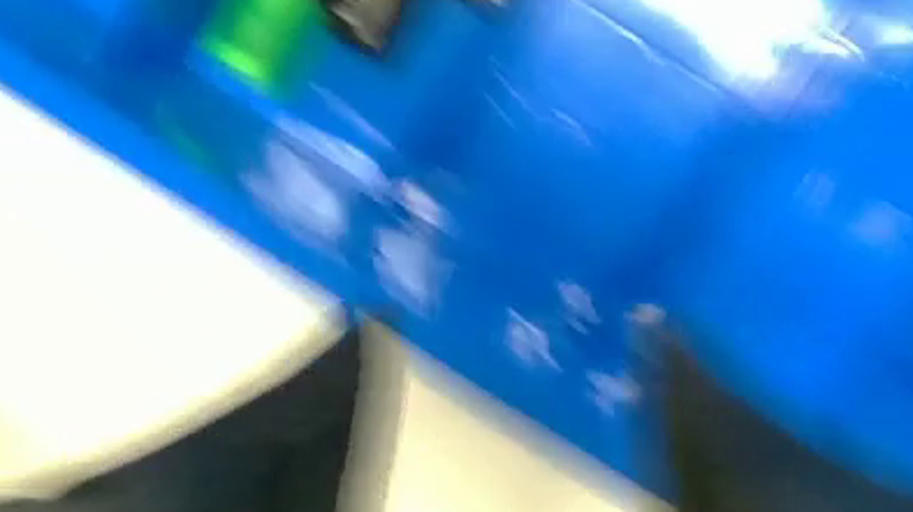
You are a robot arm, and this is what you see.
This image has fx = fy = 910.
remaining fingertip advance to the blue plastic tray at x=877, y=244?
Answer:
Something like 0.106 m.
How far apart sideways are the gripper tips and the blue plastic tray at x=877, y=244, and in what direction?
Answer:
Should be 0.115 m to the right.
